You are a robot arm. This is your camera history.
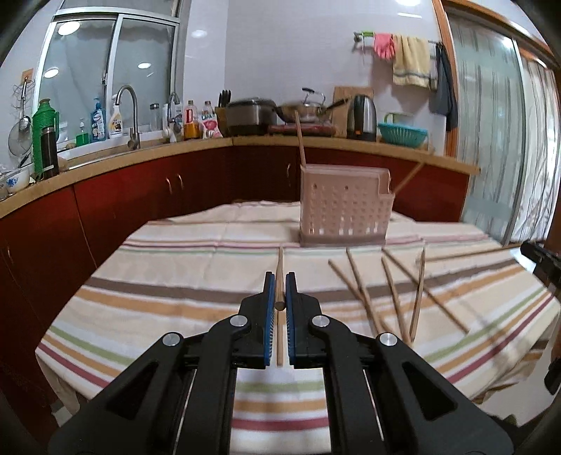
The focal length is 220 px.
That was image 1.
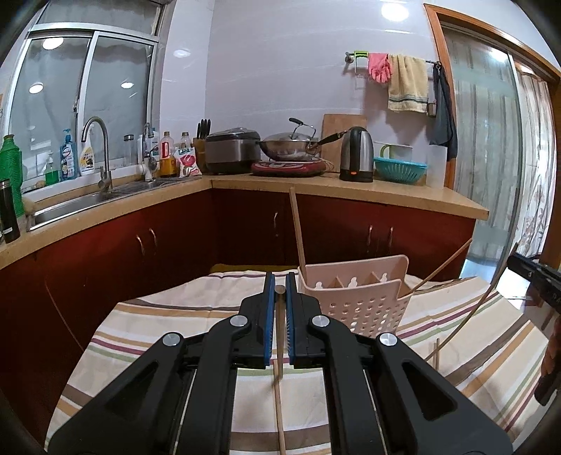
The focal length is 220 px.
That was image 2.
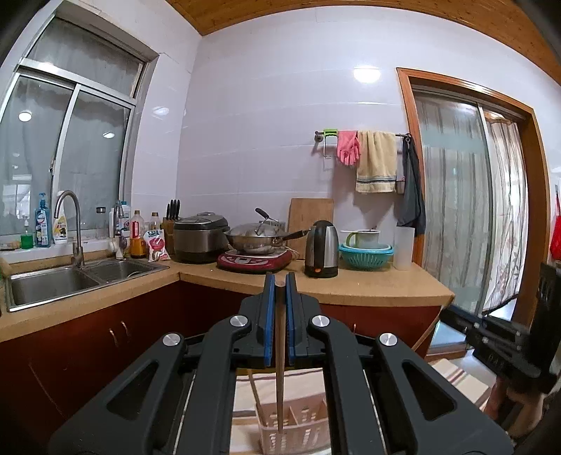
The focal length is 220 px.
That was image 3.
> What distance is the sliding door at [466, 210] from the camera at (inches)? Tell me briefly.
Approximately 47.7 in.
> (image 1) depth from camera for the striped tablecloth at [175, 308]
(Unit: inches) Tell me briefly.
10.1 in from the camera.
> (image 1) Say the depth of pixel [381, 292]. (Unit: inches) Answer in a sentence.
It's roughly 11.3 in from the lens.
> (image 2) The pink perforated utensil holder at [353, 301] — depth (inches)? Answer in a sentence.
The camera is 10.2 in from the pink perforated utensil holder at [353, 301].
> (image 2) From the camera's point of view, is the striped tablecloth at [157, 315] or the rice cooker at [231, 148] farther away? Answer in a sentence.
The rice cooker is further.
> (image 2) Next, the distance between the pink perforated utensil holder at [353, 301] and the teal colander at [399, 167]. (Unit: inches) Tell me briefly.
Just about 32.0 in.
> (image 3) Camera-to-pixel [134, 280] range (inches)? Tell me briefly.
Maybe 27.3 in.
